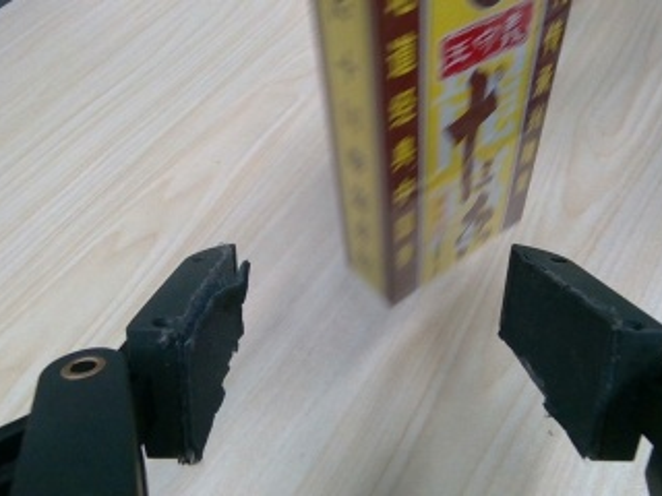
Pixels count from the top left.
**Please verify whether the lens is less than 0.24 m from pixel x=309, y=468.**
yes

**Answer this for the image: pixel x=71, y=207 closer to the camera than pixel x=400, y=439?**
no

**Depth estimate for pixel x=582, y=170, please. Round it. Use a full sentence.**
Pixel x=582, y=170 sits 0.20 m from the camera.

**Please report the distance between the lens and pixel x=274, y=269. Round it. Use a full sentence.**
Along the camera's viewing axis, pixel x=274, y=269 is 0.20 m out.

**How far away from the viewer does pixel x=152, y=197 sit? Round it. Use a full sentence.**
Looking through the camera, pixel x=152, y=197 is about 0.24 m away.

